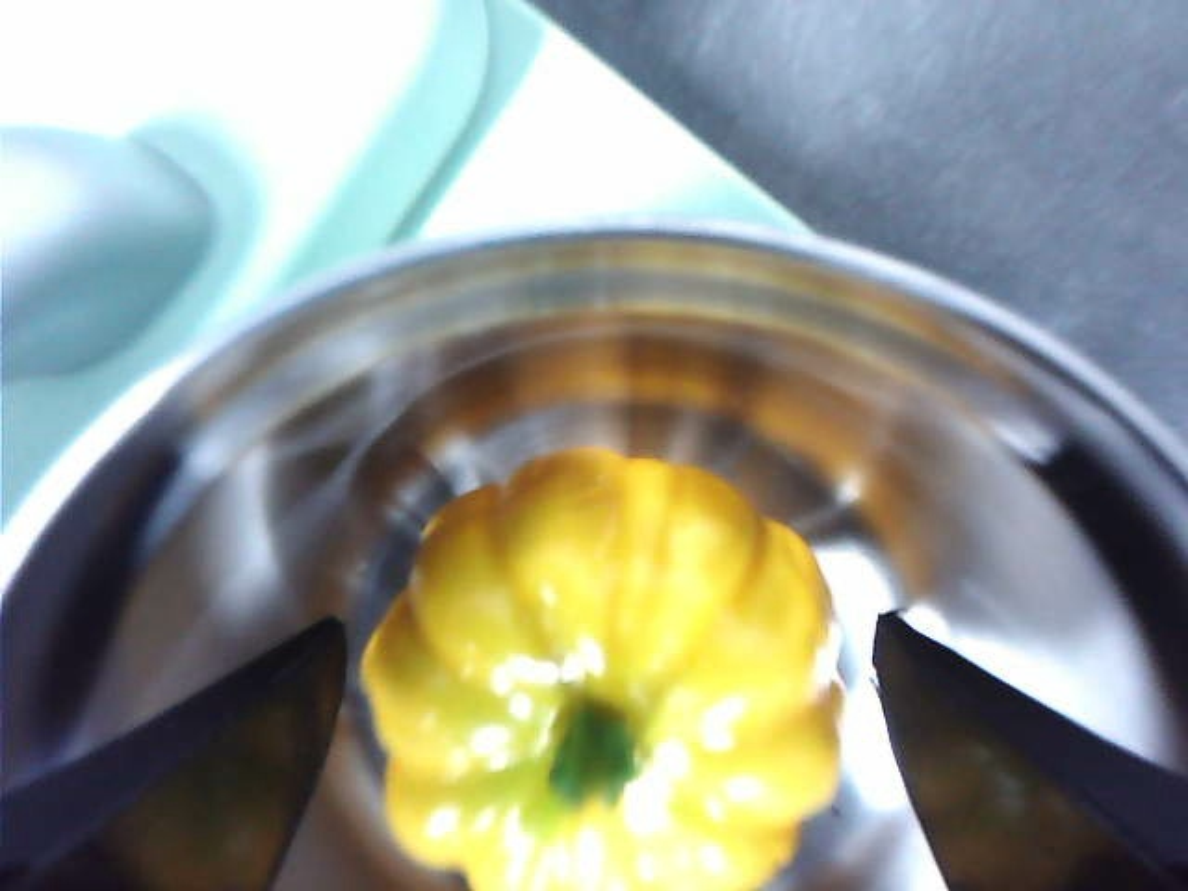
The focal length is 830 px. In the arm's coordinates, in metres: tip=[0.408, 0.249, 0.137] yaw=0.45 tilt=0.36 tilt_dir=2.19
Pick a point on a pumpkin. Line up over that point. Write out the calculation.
Pumpkin: pixel (606, 678)
Spot straight below the gripper: (615, 643)
Offset right in the image ≈ -0.001 m
Offset up in the image ≈ -0.002 m
Image right, in the arm's axes = (cos(yaw), sin(yaw)) = (cos(0.45), sin(0.45)) = (0.900, 0.435)
Image up, in the arm's axes = (-sin(yaw), cos(yaw)) = (-0.435, 0.900)
Move = offset right × image right + offset up × image up = -0.001 × (0.900, 0.435) + (-0.002) × (-0.435, 0.900) = (0.000, -0.002) m
New position = tip + move = (0.408, 0.249) + (0.000, -0.002) = (0.408, 0.247) m
Distance to move = √(0.000² + (-0.002)²) = 0.002 m
Already lined up (within 0.02 m)? 0.002 < 0.02, so yes
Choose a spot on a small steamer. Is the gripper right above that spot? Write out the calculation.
Small steamer: pixel (613, 296)
Spot straight below the gripper: (615, 643)
Offset right in the image ≈ 0.001 m
Offset up in the image ≈ 0.046 m
Image right, in the arm's axes = (cos(yaw), sin(yaw)) = (cos(0.45), sin(0.45)) = (0.900, 0.435)
Image up, in the arm's axes = (-sin(yaw), cos(yaw)) = (-0.435, 0.900)
Move = offset right × image right + offset up × image up = 0.001 × (0.900, 0.435) + 0.046 × (-0.435, 0.900) = (-0.019, 0.042) m
New position = tip + move = (0.408, 0.249) + (-0.019, 0.042) = (0.389, 0.291) m
Distance to move = √((-0.019)² + 0.042²) = 0.046 m
Lined up (within 0.02 m)? 0.046 ≥ 0.02, so no
